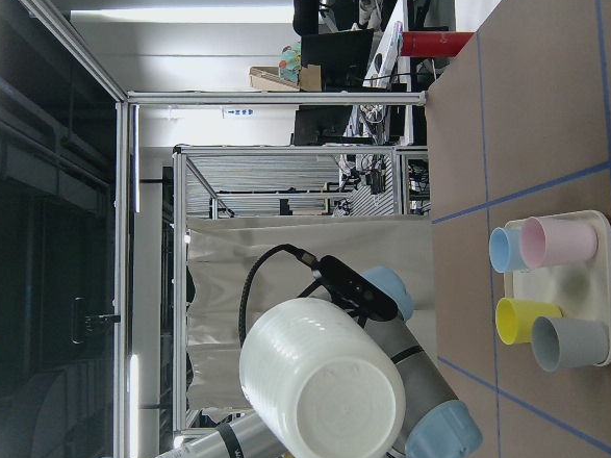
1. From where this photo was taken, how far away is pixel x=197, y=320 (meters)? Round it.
1.95 meters.
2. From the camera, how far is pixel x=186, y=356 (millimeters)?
1986 millimeters.
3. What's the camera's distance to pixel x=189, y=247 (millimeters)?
1967 millimeters.
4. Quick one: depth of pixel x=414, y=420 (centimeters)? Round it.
51 centimeters.
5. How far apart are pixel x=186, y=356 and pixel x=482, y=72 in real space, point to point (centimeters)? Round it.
154 centimeters.
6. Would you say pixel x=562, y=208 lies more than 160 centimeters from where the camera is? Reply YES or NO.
NO.
